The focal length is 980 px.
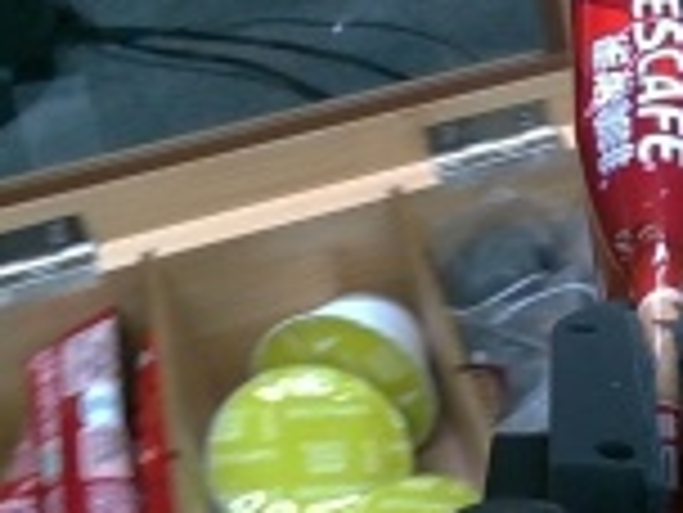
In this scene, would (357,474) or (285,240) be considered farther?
(285,240)

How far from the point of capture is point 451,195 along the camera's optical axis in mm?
289

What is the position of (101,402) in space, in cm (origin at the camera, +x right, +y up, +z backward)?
(-5.8, -3.7, -26.2)

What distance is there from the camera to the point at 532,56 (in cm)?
30.1

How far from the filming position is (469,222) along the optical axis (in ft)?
0.95

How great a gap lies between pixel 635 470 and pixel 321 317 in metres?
0.21

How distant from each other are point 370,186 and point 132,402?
88 millimetres

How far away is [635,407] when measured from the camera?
0.08 meters

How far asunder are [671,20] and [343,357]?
171 millimetres

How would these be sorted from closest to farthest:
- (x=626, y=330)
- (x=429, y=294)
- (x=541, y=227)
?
1. (x=626, y=330)
2. (x=429, y=294)
3. (x=541, y=227)

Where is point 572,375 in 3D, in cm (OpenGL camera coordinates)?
(2.1, -1.1, -8.9)

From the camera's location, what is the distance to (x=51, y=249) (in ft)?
0.97

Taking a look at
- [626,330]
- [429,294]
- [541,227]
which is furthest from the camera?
[541,227]

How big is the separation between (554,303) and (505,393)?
1.23 inches

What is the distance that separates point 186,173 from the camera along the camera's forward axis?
11.54 inches

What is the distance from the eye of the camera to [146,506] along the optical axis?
0.24 metres

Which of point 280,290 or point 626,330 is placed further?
point 280,290

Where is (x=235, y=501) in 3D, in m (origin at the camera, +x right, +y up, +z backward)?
(-0.026, -0.063, -0.258)

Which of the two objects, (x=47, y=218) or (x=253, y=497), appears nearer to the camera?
(x=253, y=497)

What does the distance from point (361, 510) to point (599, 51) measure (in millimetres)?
157

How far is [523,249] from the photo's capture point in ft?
0.93

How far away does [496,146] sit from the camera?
296mm
